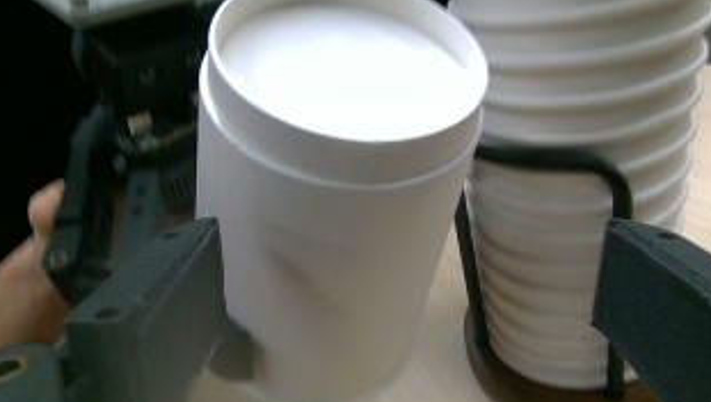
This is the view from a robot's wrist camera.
Question: How far away does the point at (165, 26) sit from the point where this was shot? Tell me briefly.
Answer: It's roughly 185 millimetres from the lens.

Question: At which pixel can you see any cup, and how far away, in mm?
Answer: (339, 190), 101 millimetres

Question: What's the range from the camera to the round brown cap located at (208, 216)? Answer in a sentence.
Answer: I can't answer that: there isn't a round brown cap in the photo.

